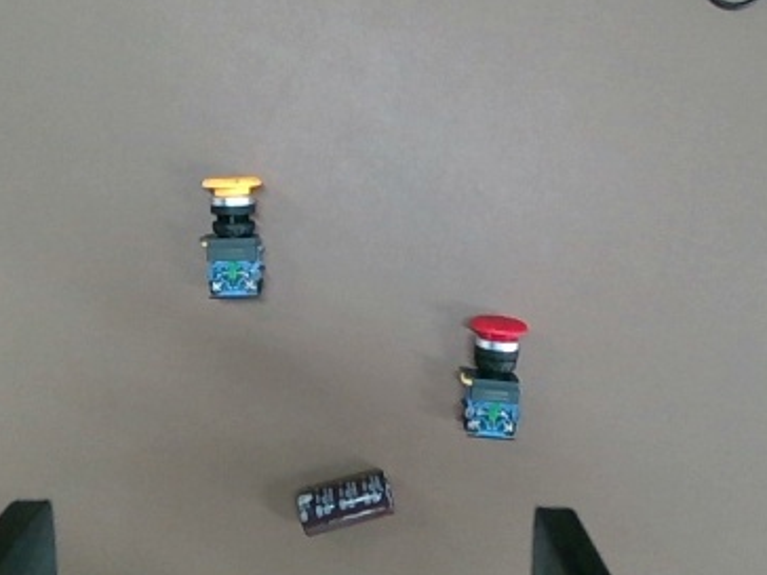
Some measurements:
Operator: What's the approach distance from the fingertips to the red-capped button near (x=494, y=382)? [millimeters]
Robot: Roughly 363 millimeters ahead of the tips.
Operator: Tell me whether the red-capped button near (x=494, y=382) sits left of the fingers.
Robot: nope
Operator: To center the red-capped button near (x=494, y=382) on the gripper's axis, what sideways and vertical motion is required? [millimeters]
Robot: It's 105 millimeters right and 82 millimeters down in the gripper's frame.
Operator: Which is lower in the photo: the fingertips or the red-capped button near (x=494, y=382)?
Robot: The fingertips are lower in the photo.
